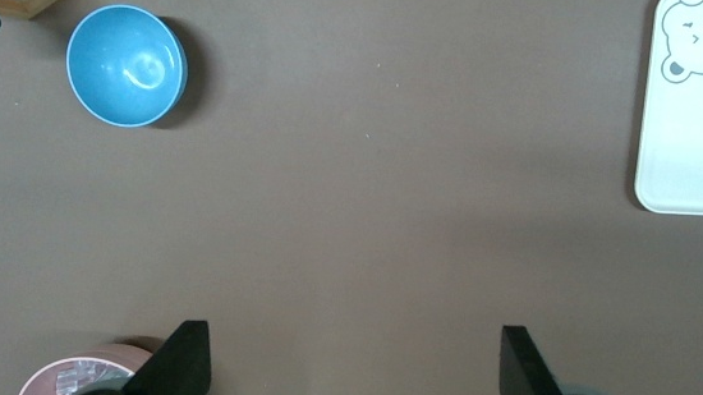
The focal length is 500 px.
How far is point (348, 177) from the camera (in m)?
0.615
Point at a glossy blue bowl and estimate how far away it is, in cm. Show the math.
Position in the image: (125, 64)
Edges: (84, 106), (166, 25)
Size in pixels = sqrt((166 - 84)^2 + (106 - 25)^2) = 115 px
Actual size ≈ 13.5 cm
Distance from the camera = focal length * actual size / size in pixels = 500 * 13.5 / 115 = 58.7 cm
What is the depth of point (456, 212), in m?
0.616
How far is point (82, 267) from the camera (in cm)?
65.0
